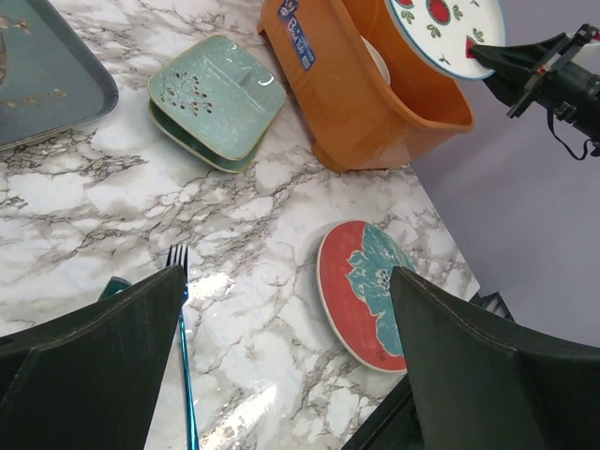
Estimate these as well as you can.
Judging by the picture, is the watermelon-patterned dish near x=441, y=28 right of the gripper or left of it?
Right.

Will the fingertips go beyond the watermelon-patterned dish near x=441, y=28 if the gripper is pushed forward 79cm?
Yes.

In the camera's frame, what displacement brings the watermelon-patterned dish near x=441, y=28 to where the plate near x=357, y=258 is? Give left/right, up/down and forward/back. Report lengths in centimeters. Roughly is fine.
Left by 9cm; down by 29cm; forward by 8cm.

